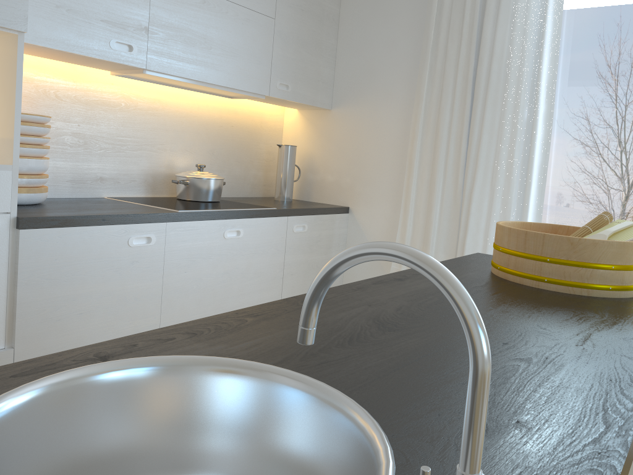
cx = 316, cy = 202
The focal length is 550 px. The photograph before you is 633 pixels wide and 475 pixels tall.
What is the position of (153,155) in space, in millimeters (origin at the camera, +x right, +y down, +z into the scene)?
(-866, -252, 2910)

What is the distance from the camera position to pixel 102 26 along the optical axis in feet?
7.16

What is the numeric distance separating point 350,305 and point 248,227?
5.61 ft

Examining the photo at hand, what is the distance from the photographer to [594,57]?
8.77 feet

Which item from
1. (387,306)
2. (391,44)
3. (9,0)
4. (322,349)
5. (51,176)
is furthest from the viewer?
(391,44)

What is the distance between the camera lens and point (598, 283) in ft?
4.29

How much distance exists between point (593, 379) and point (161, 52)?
2.18 metres

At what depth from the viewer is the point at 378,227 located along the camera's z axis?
3300 mm

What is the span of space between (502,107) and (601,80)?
47 centimetres

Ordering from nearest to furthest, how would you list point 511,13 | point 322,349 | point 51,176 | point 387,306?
point 322,349
point 387,306
point 51,176
point 511,13

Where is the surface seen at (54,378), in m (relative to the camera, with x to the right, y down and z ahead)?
(-0.29, 0.19, 0.61)

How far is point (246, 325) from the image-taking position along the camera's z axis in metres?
0.86

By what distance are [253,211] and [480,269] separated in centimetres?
141

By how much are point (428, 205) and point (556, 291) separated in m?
1.69

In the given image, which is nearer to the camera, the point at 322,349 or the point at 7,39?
the point at 322,349

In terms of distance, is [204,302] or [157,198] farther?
[157,198]

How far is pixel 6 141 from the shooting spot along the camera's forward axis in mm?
1815

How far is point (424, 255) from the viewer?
0.36 metres

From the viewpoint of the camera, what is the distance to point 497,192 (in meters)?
2.76

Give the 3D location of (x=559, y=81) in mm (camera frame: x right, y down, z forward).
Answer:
(1232, -616, 2771)

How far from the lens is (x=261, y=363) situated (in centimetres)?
69

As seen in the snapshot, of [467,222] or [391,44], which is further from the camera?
[391,44]

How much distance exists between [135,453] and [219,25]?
233cm
